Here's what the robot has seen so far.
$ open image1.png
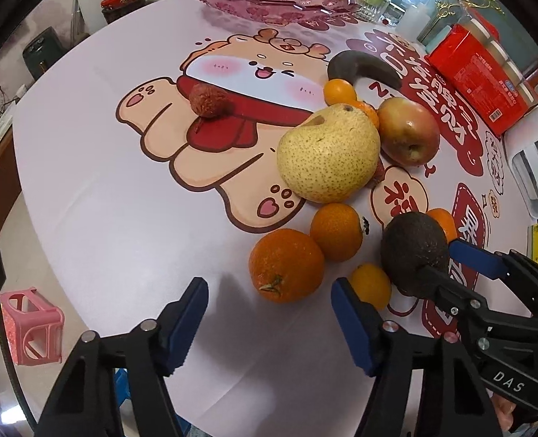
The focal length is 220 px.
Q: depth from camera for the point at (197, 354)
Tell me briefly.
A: Somewhere near 0.127 m.
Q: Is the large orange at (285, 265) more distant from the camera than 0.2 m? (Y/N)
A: N
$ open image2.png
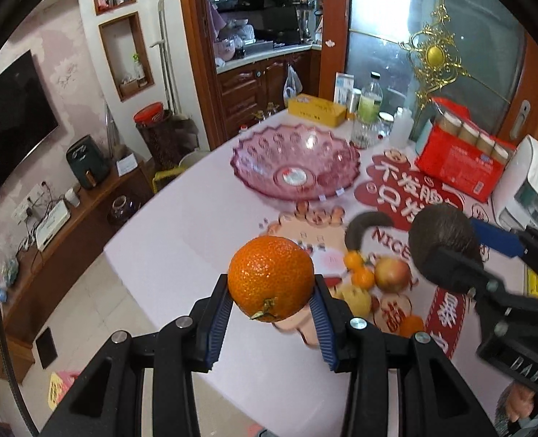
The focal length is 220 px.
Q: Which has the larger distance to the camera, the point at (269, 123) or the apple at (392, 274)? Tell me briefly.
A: The point at (269, 123) is further.
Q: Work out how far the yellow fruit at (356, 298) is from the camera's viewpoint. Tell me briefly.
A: Depth: 0.275 m.
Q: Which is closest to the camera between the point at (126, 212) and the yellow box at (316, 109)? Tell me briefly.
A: Should be the yellow box at (316, 109).
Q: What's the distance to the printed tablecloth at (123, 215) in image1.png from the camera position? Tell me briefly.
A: I'd say 0.143 m.
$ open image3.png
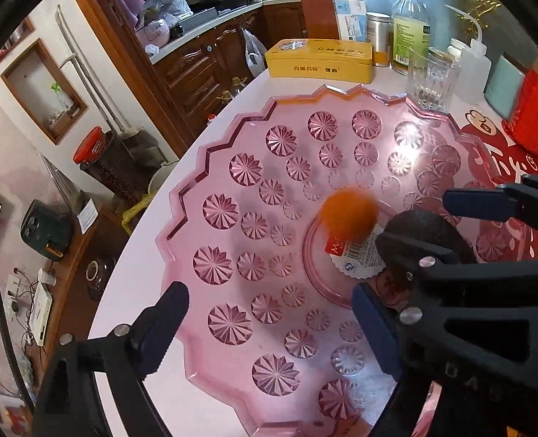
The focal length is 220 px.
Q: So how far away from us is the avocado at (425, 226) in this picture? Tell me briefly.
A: 0.116 m or so.
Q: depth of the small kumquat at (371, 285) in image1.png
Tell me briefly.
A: The depth is 0.134 m.
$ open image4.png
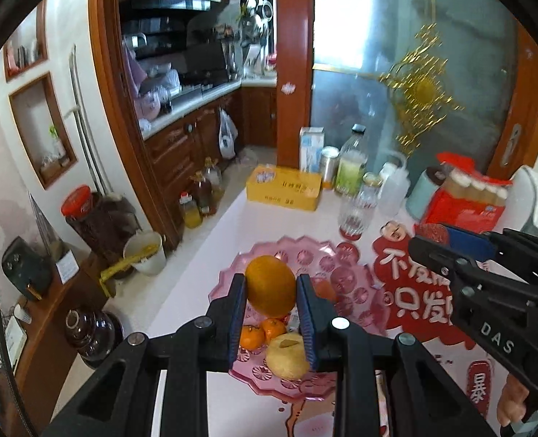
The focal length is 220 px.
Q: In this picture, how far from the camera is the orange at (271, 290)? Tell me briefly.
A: Roughly 0.112 m from the viewpoint.
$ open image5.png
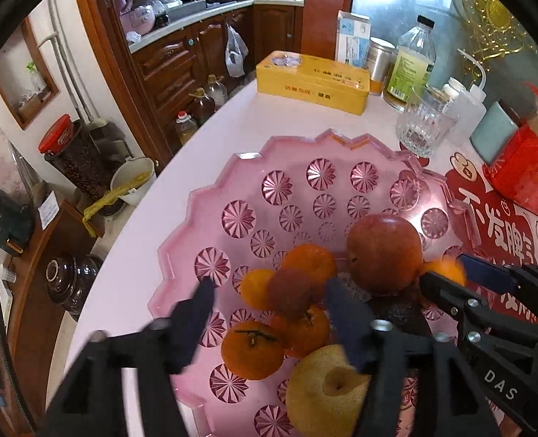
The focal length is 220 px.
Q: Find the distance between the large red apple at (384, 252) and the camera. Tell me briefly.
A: About 0.141 m.
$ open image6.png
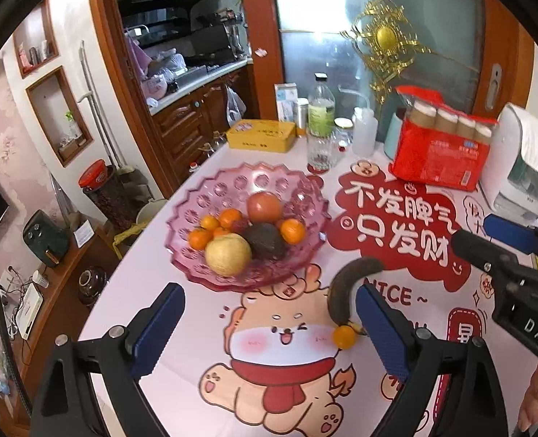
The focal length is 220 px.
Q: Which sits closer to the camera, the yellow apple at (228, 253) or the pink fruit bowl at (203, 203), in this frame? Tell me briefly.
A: The yellow apple sits closer.
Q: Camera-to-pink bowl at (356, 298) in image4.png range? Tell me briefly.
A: The depth is 0.340 m.
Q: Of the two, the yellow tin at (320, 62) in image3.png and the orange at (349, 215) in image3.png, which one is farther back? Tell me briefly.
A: The yellow tin lies farther out.
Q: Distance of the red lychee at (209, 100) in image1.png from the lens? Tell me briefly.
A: 0.153 m, roughly.
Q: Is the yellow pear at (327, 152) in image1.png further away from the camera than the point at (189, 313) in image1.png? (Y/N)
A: Y
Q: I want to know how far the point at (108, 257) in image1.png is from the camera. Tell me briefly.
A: Roughly 0.133 m.
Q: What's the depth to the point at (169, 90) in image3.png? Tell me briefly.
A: I'd estimate 0.890 m.
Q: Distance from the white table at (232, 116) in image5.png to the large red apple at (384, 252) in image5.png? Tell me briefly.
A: Best guess: 0.272 m.
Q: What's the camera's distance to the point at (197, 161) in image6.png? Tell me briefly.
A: 1.533 m or so.
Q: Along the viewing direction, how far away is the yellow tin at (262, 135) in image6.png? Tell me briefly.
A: About 0.572 m.
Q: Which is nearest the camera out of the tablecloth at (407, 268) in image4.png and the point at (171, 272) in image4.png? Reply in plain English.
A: The tablecloth at (407, 268) in image4.png, by the look of it.
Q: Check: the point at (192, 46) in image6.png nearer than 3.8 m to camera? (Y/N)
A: Y
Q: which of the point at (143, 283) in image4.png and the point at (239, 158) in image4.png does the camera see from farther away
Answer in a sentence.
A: The point at (239, 158) in image4.png is the more distant one.
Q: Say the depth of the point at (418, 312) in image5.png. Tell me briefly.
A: About 0.126 m from the camera.
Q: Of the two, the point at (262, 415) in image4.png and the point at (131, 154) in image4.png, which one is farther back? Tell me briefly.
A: The farther one is the point at (131, 154) in image4.png.
